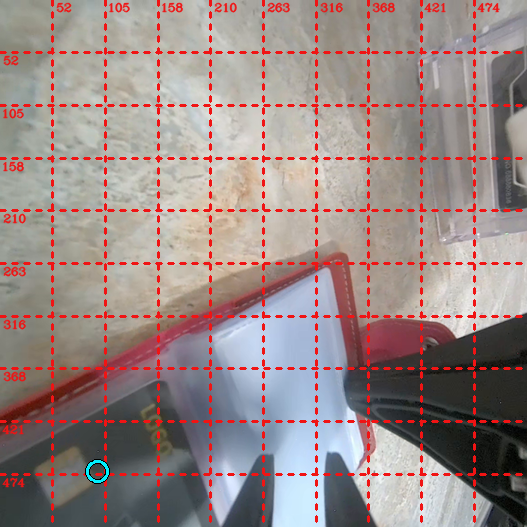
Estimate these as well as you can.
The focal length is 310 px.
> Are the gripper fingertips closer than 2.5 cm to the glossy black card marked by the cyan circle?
no
